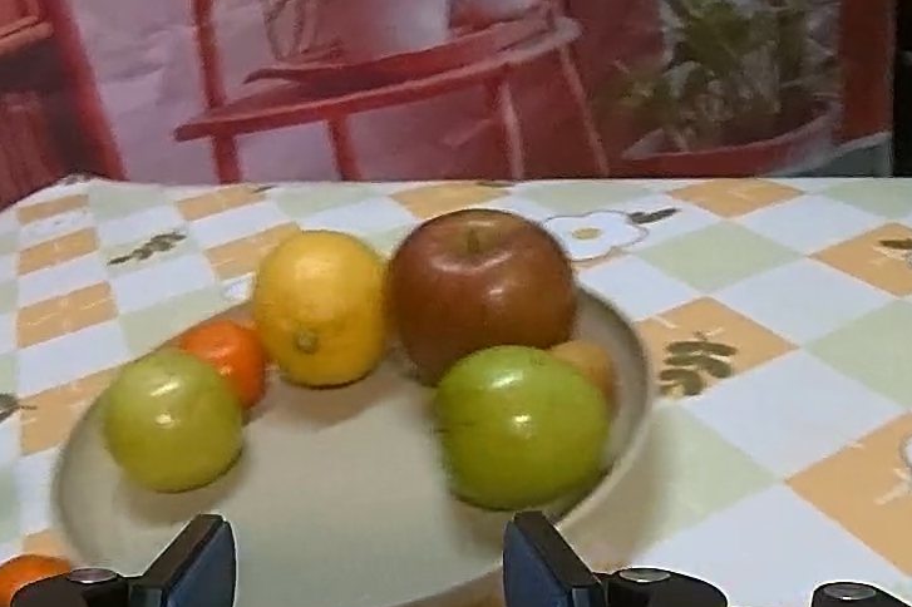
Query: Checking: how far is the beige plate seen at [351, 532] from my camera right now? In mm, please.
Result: 272 millimeters
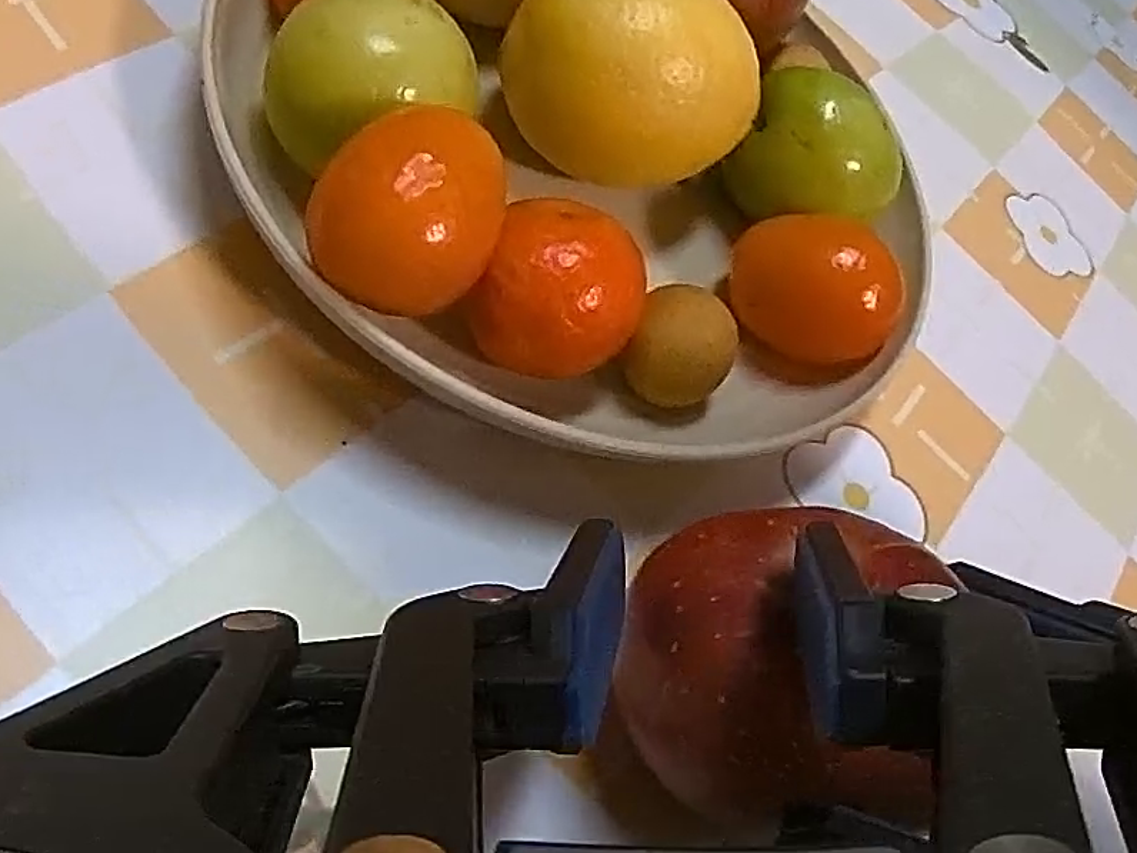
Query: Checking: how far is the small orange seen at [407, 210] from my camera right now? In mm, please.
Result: 183 millimeters
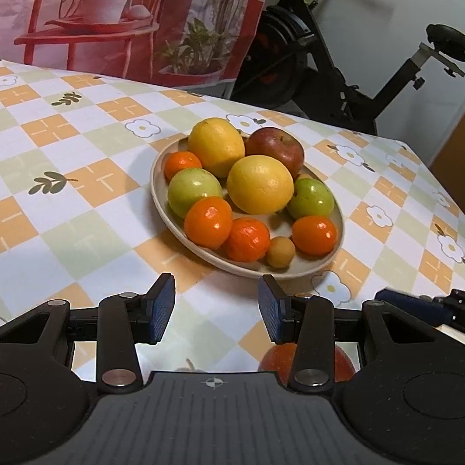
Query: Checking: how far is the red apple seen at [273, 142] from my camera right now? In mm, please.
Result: 326 millimeters
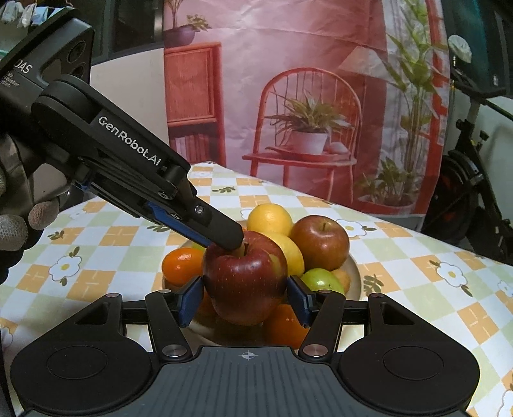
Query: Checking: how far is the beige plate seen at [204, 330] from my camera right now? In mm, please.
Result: 180 millimeters
